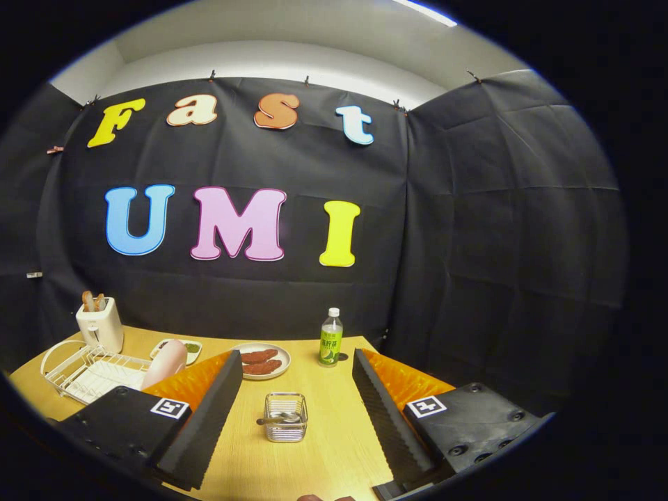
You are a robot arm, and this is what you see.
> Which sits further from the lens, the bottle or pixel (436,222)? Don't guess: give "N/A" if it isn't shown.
Pixel (436,222) is the farther one.
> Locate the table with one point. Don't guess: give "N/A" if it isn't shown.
(330,417)
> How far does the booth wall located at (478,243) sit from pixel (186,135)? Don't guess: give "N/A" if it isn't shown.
About 1219 mm, straight-line.
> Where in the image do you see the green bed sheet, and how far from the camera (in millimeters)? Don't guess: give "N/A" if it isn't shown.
N/A
